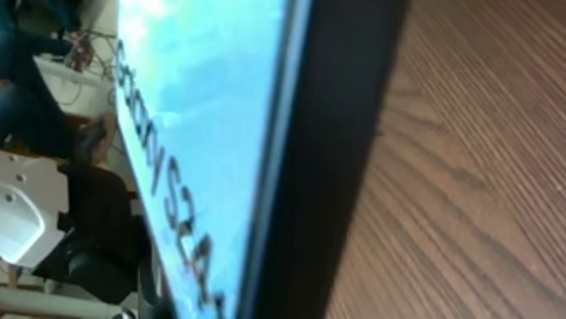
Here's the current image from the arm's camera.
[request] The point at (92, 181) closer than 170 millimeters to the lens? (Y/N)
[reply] N
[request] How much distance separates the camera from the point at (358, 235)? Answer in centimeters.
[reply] 39
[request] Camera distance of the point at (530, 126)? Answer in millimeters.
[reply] 330
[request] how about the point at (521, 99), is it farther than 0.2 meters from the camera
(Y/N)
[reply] Y
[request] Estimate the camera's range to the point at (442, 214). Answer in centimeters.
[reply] 35
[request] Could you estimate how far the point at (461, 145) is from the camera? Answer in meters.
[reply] 0.36
